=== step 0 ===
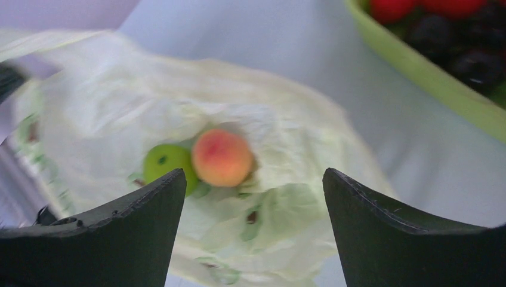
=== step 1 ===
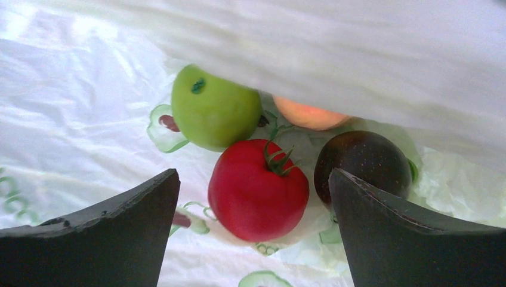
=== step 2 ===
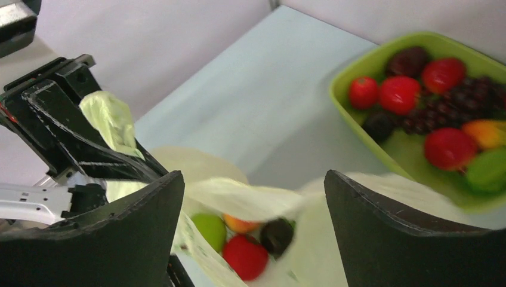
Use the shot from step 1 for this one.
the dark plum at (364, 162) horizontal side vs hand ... right
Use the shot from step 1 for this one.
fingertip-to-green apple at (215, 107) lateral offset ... left: 1.2in
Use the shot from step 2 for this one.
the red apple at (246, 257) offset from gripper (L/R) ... left: 0.6in
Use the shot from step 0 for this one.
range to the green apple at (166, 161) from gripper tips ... 8.5in
